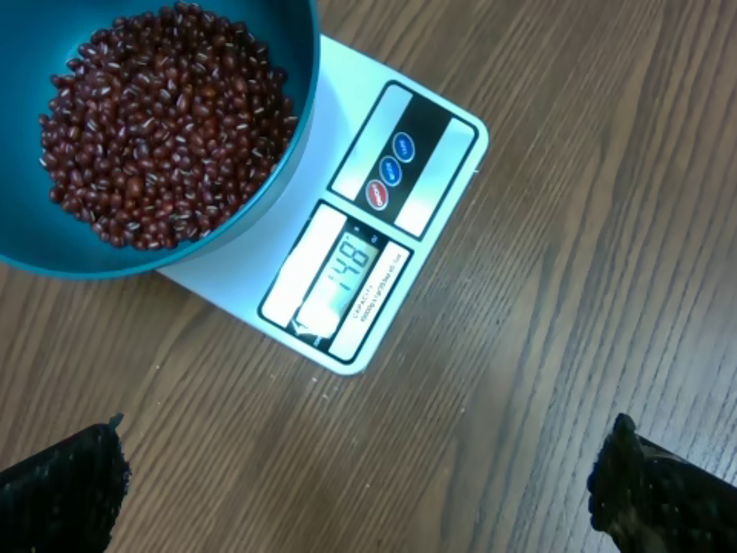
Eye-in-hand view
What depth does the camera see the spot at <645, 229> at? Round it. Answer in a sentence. The camera is 26 centimeters from the spot at <645, 229>.
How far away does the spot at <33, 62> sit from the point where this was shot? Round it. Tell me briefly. Somewhere near 23 centimeters.
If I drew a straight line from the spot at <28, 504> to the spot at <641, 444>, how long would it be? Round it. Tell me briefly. Estimated: 10 centimeters.
